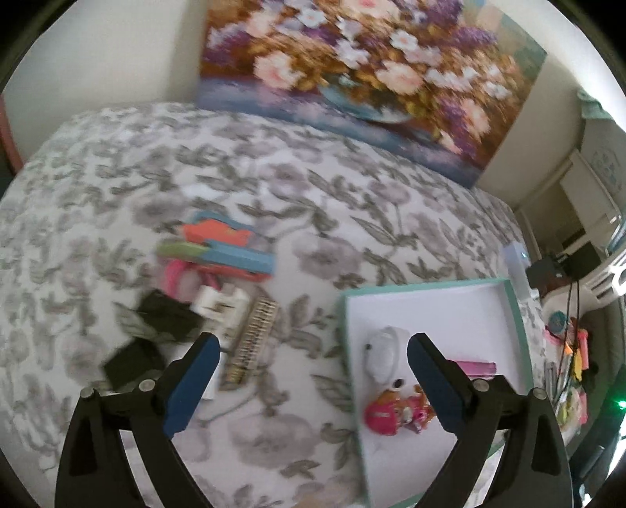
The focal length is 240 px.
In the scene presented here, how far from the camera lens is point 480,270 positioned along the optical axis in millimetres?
314

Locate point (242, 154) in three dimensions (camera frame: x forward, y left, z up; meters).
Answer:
(0.310, 0.100, 0.166)

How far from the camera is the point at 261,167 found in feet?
0.995

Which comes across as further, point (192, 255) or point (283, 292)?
point (283, 292)

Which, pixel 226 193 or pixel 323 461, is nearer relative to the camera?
pixel 323 461

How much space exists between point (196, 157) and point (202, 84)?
187 mm

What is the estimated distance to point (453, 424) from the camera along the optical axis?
6.1 centimetres

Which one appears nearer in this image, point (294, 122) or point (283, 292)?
point (283, 292)

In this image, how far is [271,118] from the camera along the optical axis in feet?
1.214

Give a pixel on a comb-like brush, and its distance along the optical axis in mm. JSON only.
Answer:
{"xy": [254, 340], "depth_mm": 189}

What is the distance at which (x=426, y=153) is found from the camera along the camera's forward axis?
0.382 m

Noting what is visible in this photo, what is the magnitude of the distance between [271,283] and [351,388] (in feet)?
0.419

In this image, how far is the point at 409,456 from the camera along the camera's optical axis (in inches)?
6.94

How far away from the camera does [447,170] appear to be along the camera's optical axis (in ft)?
1.304

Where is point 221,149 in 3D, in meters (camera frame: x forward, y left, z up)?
(0.308, 0.135, 0.177)

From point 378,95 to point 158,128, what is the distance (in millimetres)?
389

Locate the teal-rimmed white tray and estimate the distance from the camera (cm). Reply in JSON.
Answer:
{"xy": [423, 287], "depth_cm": 24.3}

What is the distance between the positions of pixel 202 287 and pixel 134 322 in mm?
82

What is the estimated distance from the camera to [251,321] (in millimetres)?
195
